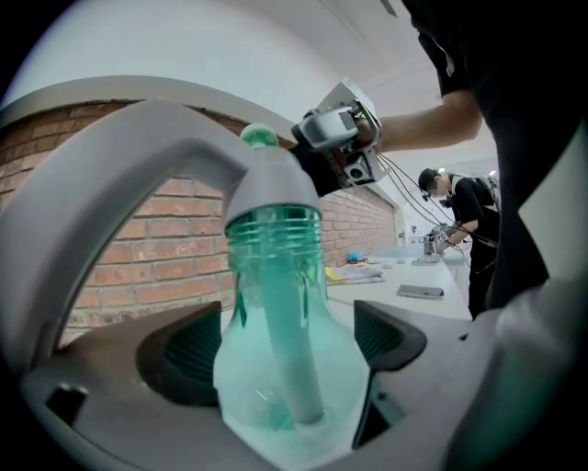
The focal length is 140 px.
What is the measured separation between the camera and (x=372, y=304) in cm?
7.0

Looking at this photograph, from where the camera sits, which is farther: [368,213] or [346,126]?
[368,213]

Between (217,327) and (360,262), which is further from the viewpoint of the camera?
(360,262)

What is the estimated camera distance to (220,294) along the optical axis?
390 millimetres

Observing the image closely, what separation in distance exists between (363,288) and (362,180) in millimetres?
445

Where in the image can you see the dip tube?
(294, 368)

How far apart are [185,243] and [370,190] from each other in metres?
1.70

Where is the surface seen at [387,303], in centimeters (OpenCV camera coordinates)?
(27.9, 19.9, 33.6)

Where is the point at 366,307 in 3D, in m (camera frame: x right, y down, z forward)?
(0.043, 0.042, 0.069)

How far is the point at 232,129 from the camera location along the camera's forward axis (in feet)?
1.44

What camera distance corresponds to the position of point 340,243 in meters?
0.87

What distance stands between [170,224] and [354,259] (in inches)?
38.46

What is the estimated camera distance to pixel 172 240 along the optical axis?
0.31 metres

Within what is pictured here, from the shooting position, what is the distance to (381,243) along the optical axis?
5.209 ft

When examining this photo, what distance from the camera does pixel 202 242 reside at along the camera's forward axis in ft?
1.22

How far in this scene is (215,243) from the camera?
0.40 meters

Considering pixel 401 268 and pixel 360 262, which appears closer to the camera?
pixel 401 268

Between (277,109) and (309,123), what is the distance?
20.01 inches
